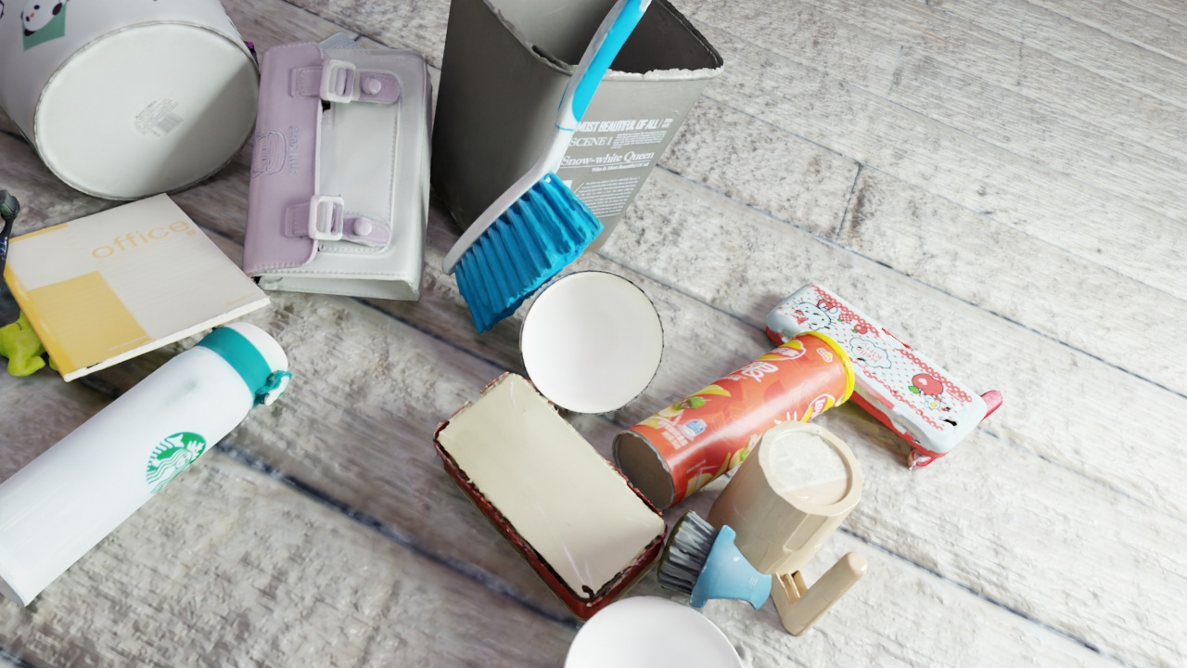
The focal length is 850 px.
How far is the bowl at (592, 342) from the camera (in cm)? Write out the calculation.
Edges: (520, 340), (664, 340)
True size parallel to the image plane ~ 12.0 cm
Apparent size = 664 - 520 = 144 px
Distance from the camera = focal length * true size / apparent size = 850 * 12.0 / 144 = 70.8 cm
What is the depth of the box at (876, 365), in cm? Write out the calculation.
Edges: (799, 288), (964, 437)
True size parallel to the image plane ~ 20.0 cm
Apparent size = sqrt((964 - 799)**2 + (437 - 288)**2) = 222 px
Distance from the camera = focal length * true size / apparent size = 850 * 20.0 / 222 = 76.6 cm
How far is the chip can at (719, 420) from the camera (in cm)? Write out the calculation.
Edges: (629, 480), (849, 357)
True size parallel to the image plane ~ 20.6 cm
Apparent size = sqrt((849 - 629)**2 + (480 - 357)**2) = 252 px
Distance from the camera = focal length * true size / apparent size = 850 * 20.6 / 252 = 69.5 cm
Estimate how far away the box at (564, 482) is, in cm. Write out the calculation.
Edges: (461, 406), (635, 581)
True size parallel to the image plane ~ 17.3 cm
Apparent size = sqrt((635 - 461)**2 + (581 - 406)**2) = 247 px
Distance from the camera = focal length * true size / apparent size = 850 * 17.3 / 247 = 59.5 cm
